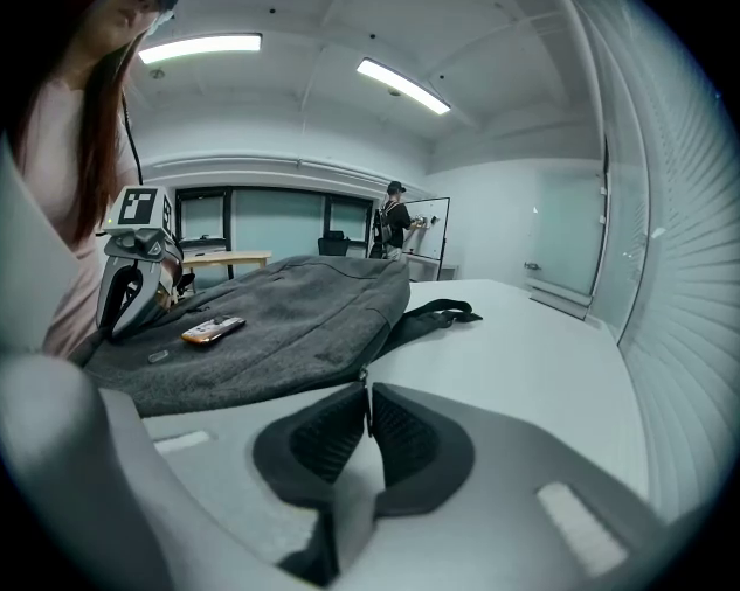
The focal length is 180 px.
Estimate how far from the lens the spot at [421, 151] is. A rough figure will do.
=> Approximately 3.2 m.
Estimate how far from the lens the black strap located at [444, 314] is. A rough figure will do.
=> Approximately 0.3 m.
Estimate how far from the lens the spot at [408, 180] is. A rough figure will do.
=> Approximately 3.3 m.
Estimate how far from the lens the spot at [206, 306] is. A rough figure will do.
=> Approximately 0.2 m.
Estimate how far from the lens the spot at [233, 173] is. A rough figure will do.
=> Approximately 2.0 m.
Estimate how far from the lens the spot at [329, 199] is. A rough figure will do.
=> Approximately 3.2 m.
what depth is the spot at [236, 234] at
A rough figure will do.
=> Approximately 2.5 m.
